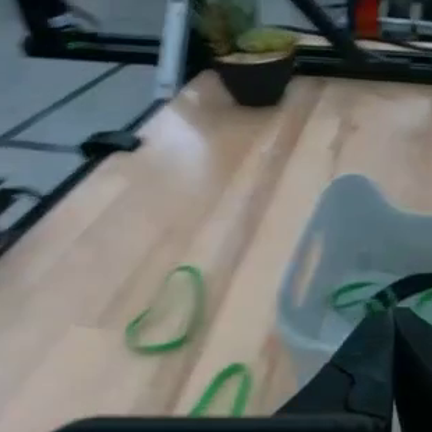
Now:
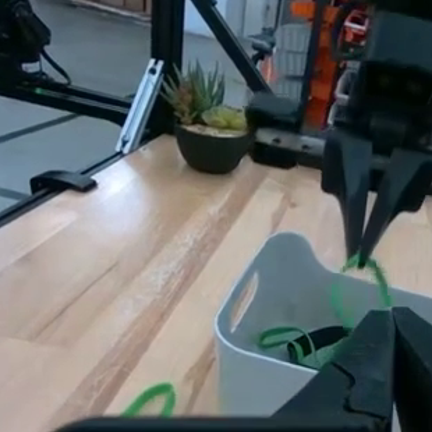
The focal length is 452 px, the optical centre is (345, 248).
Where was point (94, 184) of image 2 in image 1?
[138, 141]
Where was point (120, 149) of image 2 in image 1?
[160, 96]
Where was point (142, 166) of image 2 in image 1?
[187, 110]
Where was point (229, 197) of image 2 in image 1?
[280, 131]
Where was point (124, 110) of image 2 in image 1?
[159, 51]
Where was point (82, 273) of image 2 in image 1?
[141, 244]
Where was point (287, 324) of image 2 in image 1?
[362, 277]
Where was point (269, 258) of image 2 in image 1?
[330, 210]
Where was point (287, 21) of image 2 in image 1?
out of view
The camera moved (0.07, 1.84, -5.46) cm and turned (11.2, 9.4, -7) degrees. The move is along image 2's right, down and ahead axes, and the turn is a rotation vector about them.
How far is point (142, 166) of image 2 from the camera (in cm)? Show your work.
Match in image 1: (187, 110)
Lens distortion: small
Without the rotation = (187, 110) rotated by (-11.2, -9.4, 7) degrees = (121, 173)
Disparity in x = 121 - 142 = -21 px
Pixels from centre = 121 - 345 = -224 px
Depth = (focal length · move right - pixels from centre · move ahead) / disparity = (452 · 0.07 - (-224) · (-5.46)) / (-21) = (31.64 - 1223.04) / (-21) = -1191.4 / (-21) = 56.7 cm
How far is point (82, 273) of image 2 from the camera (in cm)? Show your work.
Match in image 1: (141, 244)
Lens distortion: small
Without the rotation = (141, 244) rotated by (-11.2, -9.4, 7) degrees = (37, 304)
Disparity in x = 37 - 82 = -45 px
Pixels from centre = 37 - 345 = -308 px
Depth = (focal length · move right - pixels from centre · move ahead) / disparity = (452 · 0.07 - (-308) · (-5.46)) / (-45) = (31.64 - 1681.68) / (-45) = -1650.04 / (-45) = 36.7 cm
